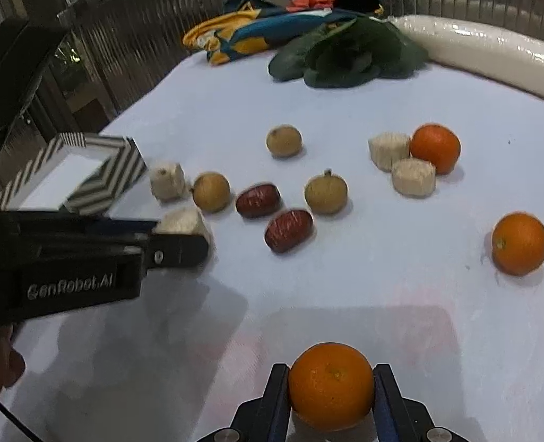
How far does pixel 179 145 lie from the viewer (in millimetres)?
306

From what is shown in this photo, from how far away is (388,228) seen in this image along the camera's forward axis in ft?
0.585

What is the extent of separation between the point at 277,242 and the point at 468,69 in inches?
12.93

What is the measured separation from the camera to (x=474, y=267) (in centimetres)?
14.8

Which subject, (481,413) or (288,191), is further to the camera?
(288,191)

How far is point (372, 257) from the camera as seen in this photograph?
0.167m

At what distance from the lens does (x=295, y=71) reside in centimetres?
35.1

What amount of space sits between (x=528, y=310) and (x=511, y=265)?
26 mm

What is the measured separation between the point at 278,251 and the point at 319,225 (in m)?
0.030

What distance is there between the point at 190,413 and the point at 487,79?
0.425 m

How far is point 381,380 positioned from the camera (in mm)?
93

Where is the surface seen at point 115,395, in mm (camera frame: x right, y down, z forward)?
(-90, 88, 146)

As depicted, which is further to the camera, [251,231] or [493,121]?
[493,121]

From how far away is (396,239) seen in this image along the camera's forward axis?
17.2cm

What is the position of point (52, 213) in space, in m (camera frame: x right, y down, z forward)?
(-0.127, -0.012, 0.159)

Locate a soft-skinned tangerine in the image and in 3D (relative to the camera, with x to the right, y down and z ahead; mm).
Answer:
[331, 384], at (18, 53, 95)

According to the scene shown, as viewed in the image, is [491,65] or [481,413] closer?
[481,413]

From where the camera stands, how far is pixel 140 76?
37.00 inches
